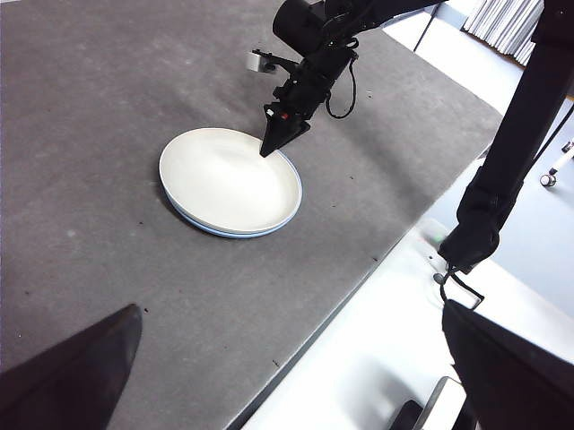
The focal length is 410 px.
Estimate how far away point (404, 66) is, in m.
0.989
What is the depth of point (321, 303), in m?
0.529
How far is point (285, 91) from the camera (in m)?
0.581
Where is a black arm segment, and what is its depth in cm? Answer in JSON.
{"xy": [502, 161], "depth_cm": 51.9}
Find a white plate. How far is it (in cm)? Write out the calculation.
Position in the image: (229, 174)
Endpoints: (159, 163), (300, 205)
Apparent size = √((300 - 159)² + (205 - 163)²) = 147 px
Real size ≈ 20.4 cm
Depth = focal length · real size / apparent size = 410 · 20.4 / 147 = 56.9 cm
